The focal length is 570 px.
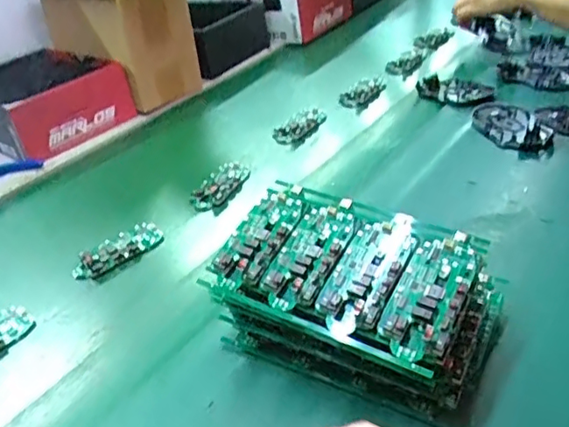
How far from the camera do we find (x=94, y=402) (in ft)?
1.44

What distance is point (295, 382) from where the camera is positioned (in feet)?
1.44

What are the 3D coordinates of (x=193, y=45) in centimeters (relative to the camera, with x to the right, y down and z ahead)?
(-13.6, -25.1, 85.8)

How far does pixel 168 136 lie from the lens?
0.84 metres

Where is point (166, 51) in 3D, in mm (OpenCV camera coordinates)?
(-173, -239, 844)

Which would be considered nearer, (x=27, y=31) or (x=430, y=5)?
(x=27, y=31)

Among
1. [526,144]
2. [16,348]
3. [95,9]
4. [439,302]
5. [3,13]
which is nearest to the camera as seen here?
[439,302]

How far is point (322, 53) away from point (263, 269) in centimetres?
78.5

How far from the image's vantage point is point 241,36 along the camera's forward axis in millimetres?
1105

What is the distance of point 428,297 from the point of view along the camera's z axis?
1.276 ft

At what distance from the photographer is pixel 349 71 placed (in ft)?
3.08

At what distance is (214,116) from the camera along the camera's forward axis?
2.734 feet

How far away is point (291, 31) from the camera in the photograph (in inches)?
38.97

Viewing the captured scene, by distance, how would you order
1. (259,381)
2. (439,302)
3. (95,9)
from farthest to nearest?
1. (95,9)
2. (259,381)
3. (439,302)

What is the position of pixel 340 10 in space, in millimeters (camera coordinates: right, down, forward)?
(99, -356, 1007)

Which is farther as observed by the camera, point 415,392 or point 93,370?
point 93,370

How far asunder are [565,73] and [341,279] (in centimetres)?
55.8

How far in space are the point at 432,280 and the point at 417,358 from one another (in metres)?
0.06

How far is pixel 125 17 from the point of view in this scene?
2.504 ft

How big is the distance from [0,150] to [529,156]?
700 millimetres

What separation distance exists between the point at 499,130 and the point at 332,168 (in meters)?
0.21

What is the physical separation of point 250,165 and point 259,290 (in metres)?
0.31

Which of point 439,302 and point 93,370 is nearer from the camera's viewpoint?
point 439,302
